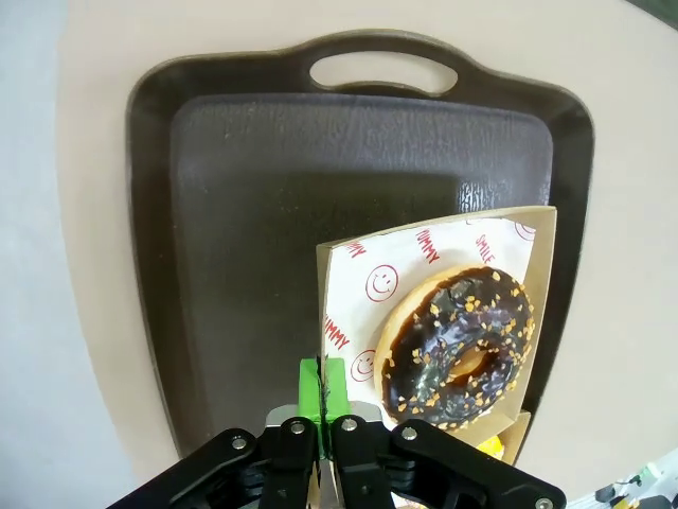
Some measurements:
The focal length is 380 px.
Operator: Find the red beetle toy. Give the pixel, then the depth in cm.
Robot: No red beetle toy in view.
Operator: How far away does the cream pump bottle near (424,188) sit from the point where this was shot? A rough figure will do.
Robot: Not in this picture.
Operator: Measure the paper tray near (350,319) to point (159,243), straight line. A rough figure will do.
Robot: Roughly 13 cm.
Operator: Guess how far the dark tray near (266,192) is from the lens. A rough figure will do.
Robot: Roughly 22 cm.
